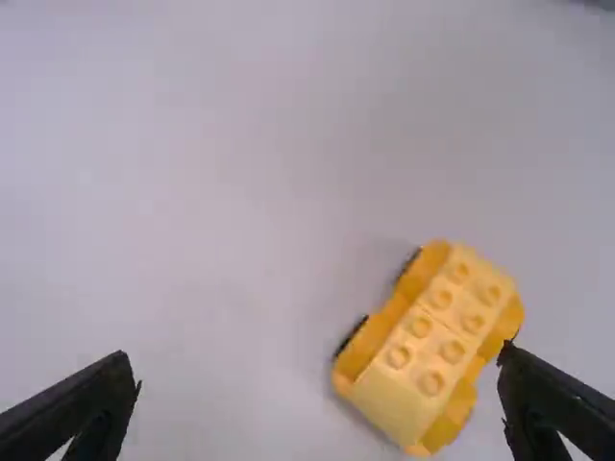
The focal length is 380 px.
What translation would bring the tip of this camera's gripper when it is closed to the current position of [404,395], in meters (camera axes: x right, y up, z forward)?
(0.032, -0.025, 0.043)

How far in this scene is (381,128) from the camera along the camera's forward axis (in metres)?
0.249

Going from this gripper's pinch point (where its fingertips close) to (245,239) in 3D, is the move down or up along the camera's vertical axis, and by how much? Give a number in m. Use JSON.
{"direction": "up", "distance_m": 0.031}

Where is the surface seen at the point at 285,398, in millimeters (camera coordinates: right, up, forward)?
(-14, -75, 171)

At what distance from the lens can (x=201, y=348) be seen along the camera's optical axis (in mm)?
179

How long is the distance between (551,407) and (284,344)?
12.5 cm

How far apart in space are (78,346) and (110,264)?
43mm

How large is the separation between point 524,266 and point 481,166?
6.9cm

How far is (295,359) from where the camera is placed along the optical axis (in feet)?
0.587

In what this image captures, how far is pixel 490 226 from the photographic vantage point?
21.8cm

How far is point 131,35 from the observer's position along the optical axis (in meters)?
0.283

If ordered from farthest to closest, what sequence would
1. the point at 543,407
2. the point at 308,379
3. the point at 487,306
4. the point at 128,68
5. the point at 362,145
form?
the point at 128,68 > the point at 362,145 > the point at 308,379 > the point at 487,306 > the point at 543,407

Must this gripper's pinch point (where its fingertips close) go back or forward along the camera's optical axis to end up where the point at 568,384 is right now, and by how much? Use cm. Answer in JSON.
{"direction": "back", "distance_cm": 2.3}

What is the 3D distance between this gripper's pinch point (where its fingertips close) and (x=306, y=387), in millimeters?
87

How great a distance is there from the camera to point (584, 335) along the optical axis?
190 mm

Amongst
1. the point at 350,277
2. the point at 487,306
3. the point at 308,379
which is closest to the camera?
the point at 487,306

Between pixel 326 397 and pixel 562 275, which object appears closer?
pixel 326 397

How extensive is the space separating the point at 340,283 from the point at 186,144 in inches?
5.17

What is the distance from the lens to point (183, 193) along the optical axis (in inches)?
8.62

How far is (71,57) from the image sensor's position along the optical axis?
269 millimetres

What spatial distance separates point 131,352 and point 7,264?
3.41 inches

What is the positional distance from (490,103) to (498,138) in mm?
33

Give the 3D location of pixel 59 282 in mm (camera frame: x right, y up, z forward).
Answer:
(-132, -25, 191)

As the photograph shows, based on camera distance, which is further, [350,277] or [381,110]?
[381,110]

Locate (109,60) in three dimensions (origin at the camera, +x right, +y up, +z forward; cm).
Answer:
(-14.9, 12.5, 26.9)

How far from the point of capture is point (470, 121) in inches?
10.03
